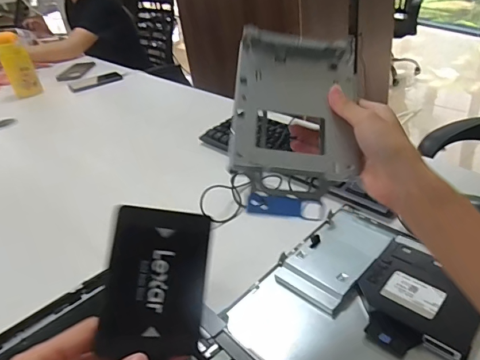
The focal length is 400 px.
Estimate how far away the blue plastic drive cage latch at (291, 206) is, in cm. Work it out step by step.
Edge pixels: (247, 202), (327, 211)
Real size across the view ≈ 8.2 cm
Apparent size = √((327 - 247)² + (211 - 202)²) = 81 px
Depth = focal length × real size / apparent size = 400 × 8.2 / 81 = 40.5 cm
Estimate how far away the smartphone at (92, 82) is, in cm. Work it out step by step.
Edge pixels: (69, 89), (121, 74)
Real size across the view ≈ 17.4 cm
Apparent size = √((121 - 69)² + (89 - 74)²) = 54 px
Depth = focal length × real size / apparent size = 400 × 17.4 / 54 = 128.9 cm
